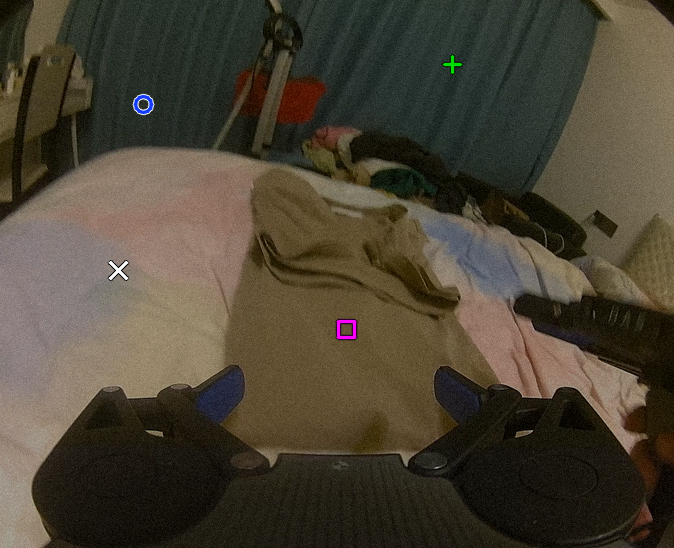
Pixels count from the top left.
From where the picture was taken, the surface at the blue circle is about 1.18 m away.
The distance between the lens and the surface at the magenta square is 0.28 m.
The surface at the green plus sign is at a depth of 1.29 m.
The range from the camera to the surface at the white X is 0.24 m.
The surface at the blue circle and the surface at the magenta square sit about 1.69 m from each other.
